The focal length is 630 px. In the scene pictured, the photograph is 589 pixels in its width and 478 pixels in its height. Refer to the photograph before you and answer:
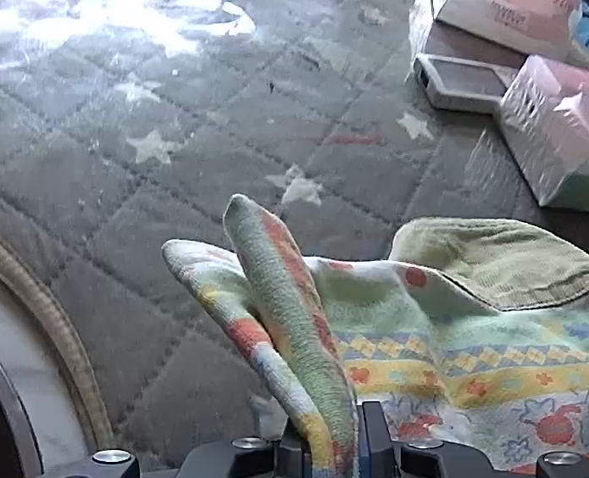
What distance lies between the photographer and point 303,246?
0.28 metres

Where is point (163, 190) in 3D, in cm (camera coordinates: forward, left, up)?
(28.0, 5.9, 2.2)

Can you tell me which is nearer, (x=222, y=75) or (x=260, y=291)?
(x=260, y=291)

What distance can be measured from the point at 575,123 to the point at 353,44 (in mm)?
160

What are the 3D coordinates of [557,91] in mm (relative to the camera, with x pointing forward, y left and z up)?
(336, -151, 87)

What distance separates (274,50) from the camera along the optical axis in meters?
0.38

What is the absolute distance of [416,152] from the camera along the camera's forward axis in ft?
1.14

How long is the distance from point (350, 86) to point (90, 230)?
0.624ft

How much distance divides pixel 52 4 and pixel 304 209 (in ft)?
0.71

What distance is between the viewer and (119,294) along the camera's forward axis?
0.24 metres

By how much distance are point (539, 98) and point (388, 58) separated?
109 millimetres

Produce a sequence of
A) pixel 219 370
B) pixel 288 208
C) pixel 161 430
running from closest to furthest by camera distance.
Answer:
pixel 161 430
pixel 219 370
pixel 288 208

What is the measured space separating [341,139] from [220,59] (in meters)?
0.09

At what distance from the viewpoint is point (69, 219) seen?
25.6 cm

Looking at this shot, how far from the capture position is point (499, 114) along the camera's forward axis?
38.6 cm

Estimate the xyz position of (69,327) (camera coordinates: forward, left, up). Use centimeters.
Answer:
(22.2, 8.4, -3.2)

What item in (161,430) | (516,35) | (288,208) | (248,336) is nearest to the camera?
(248,336)

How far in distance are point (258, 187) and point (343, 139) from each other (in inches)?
2.60

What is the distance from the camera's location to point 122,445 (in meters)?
0.20

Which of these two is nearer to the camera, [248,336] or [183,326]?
[248,336]

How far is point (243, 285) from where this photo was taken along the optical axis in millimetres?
177

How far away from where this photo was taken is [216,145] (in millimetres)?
309

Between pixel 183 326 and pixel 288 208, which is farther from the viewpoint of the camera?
pixel 288 208
